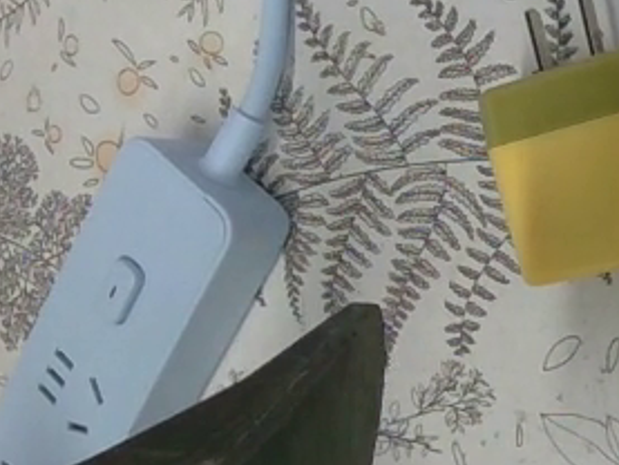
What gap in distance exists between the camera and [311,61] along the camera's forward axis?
267 millimetres

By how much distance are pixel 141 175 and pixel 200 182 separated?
0.057 ft

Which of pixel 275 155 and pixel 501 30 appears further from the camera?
pixel 275 155

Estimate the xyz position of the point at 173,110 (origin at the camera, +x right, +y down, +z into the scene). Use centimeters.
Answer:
(-3.8, -3.6, 29.9)

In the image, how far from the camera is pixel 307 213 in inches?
10.71

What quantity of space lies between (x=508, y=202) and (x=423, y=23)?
0.062 m

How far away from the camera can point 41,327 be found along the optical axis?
295 mm

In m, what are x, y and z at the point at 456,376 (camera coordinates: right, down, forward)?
(0.038, 0.037, 0.247)

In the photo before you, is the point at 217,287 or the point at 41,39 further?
the point at 41,39

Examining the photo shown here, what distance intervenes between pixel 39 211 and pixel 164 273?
86mm

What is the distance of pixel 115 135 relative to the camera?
1.028 ft

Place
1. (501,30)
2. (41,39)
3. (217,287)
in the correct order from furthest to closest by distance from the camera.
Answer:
(41,39)
(217,287)
(501,30)

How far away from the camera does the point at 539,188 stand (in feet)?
0.657

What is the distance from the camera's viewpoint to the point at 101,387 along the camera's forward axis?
0.283 m

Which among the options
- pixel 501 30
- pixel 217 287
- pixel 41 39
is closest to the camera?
pixel 501 30

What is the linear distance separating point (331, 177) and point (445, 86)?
0.139 ft

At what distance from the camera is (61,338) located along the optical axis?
291 millimetres

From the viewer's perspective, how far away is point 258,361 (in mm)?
286

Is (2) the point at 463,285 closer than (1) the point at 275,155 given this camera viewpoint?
Yes

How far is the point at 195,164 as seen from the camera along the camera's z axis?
26.7 cm

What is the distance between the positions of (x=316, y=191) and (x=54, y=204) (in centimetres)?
10.1

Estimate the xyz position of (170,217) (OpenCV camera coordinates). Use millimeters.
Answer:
(-34, -4, 263)

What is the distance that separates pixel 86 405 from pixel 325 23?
12.3cm
